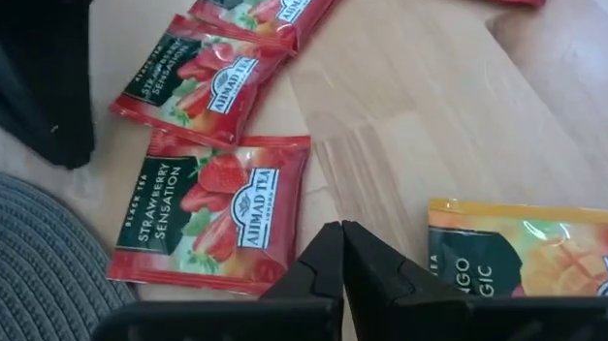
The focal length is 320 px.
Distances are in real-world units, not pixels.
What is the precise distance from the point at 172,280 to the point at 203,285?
0.013 metres

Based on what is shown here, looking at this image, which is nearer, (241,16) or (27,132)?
(27,132)

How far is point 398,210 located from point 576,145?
0.071 metres

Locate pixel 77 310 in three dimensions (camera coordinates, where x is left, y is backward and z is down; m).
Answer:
(0.090, -0.123, 0.055)

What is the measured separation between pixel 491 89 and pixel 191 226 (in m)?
0.137

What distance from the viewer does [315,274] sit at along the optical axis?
6.7 cm

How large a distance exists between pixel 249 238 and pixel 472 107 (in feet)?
0.346

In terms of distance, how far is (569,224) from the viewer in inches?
4.07

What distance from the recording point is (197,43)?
6.62 inches

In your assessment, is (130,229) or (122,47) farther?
(122,47)

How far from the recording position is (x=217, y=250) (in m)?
0.123

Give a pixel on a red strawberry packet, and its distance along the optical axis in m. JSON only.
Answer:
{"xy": [214, 215], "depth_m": 0.128}

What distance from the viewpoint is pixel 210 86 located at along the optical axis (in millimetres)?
152

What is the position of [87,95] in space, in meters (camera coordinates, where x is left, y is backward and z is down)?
(0.098, -0.143, -0.034)

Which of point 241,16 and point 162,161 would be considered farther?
point 241,16

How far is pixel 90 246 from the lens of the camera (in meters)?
0.135

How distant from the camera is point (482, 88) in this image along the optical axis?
131mm

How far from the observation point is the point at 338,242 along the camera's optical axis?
8.6cm

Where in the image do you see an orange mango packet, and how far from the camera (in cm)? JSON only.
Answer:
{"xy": [520, 263], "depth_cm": 10.1}
